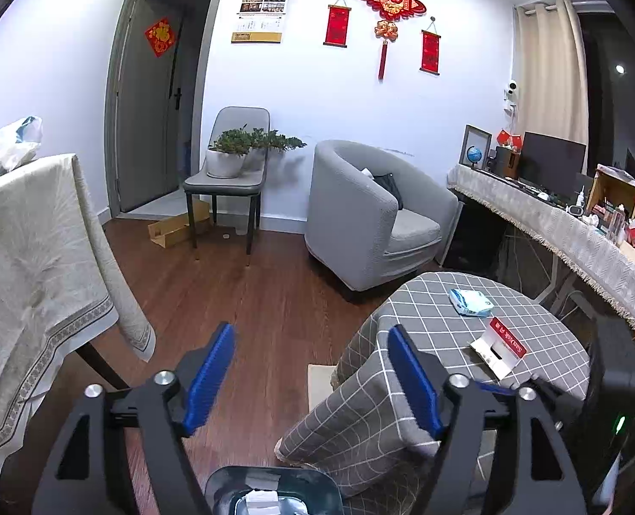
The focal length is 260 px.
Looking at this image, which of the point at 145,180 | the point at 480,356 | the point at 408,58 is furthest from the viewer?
the point at 145,180

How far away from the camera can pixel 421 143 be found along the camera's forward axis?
1539 millimetres

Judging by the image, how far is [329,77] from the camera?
1328 millimetres

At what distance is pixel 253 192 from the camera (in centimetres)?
121.5

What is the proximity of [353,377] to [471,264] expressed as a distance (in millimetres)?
1757

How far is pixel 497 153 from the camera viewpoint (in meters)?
1.453

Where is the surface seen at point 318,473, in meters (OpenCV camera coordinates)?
(0.005, 0.365, 0.330)

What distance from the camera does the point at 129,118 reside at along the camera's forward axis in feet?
5.002

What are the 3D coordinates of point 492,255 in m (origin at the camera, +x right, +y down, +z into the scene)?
(1.310, -0.016, 1.650)

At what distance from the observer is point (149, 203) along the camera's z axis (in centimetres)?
200.5

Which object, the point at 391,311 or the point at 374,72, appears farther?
the point at 374,72

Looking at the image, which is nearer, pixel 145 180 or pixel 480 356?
pixel 480 356

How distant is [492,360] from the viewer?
28.8 centimetres

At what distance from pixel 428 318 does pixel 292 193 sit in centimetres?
146.8

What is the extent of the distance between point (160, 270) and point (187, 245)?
0.305 m

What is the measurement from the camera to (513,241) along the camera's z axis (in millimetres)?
1479

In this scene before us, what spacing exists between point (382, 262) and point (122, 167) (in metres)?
2.130
